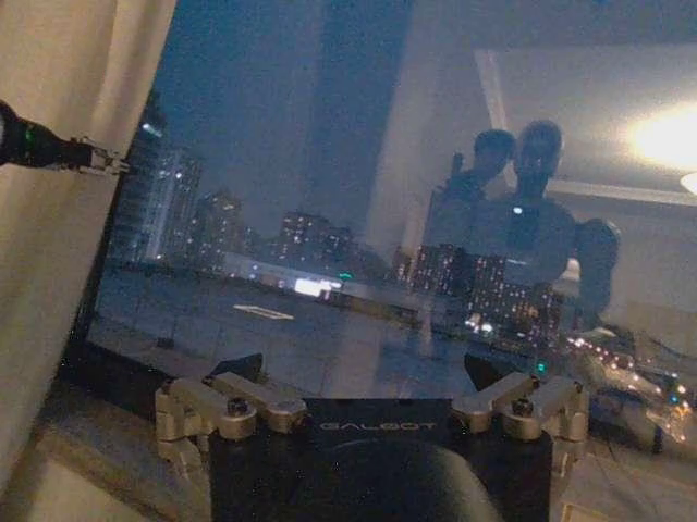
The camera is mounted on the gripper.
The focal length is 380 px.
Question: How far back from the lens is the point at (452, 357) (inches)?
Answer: 26.2 in, roughly.

